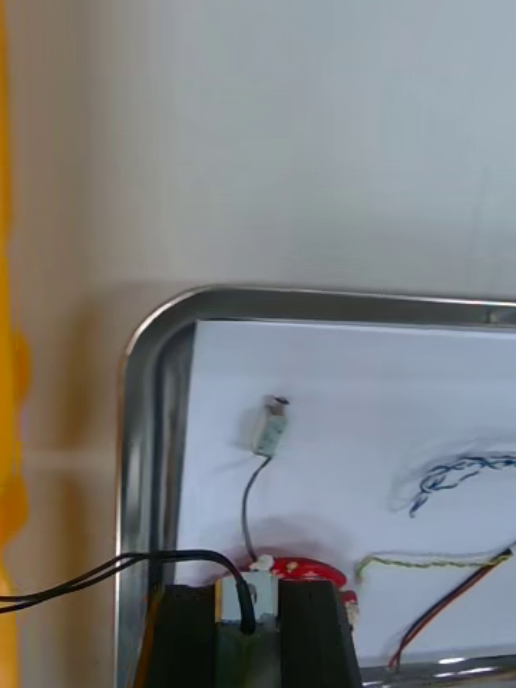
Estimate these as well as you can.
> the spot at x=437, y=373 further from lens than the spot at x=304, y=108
Yes
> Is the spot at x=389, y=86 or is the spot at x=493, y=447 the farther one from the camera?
The spot at x=493, y=447
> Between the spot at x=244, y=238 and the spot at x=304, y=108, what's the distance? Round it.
6 cm
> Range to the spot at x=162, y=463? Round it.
25 cm
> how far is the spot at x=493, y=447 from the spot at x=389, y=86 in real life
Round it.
19 cm
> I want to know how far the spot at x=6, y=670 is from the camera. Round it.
20 cm
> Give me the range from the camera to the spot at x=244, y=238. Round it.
24 cm
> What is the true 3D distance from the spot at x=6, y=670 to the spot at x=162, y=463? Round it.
9 cm
